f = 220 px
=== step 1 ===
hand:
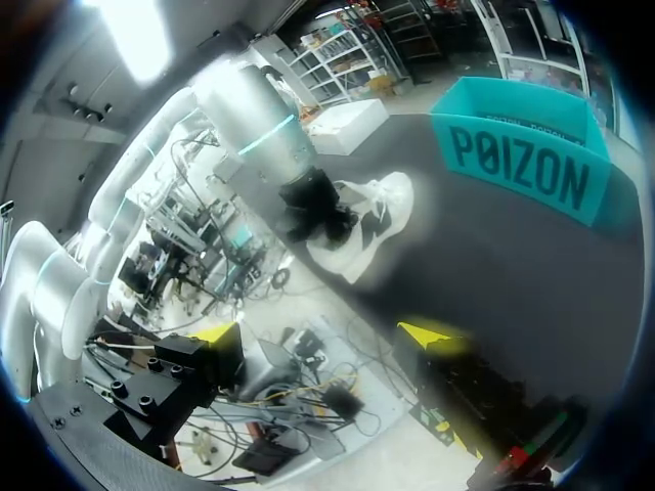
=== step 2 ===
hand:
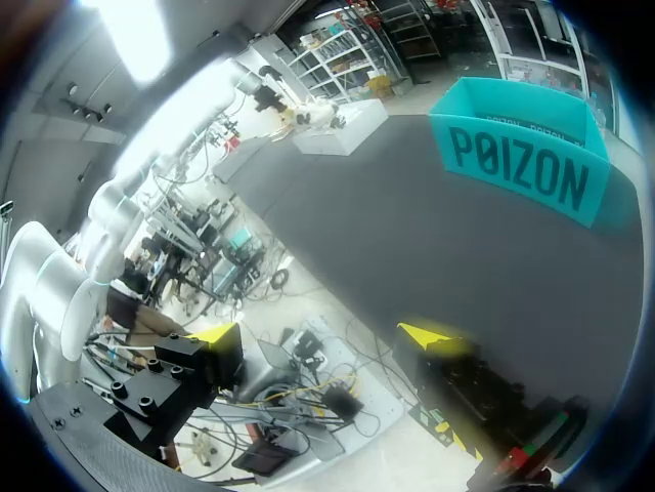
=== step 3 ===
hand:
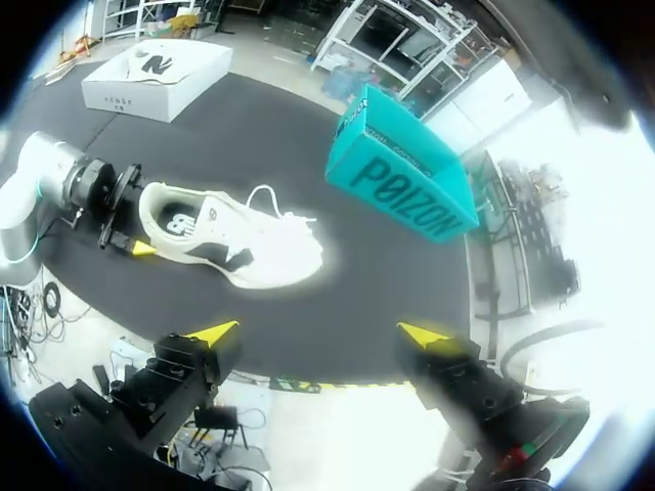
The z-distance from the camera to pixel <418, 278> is 51.3 centimetres.
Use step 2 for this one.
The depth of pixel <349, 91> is 272.3 centimetres.
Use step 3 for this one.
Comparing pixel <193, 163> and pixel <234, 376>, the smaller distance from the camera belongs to pixel <193, 163>.
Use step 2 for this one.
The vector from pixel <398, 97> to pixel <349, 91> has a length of 82.6 centimetres.
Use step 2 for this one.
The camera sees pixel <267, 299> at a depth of 175.7 centimetres.
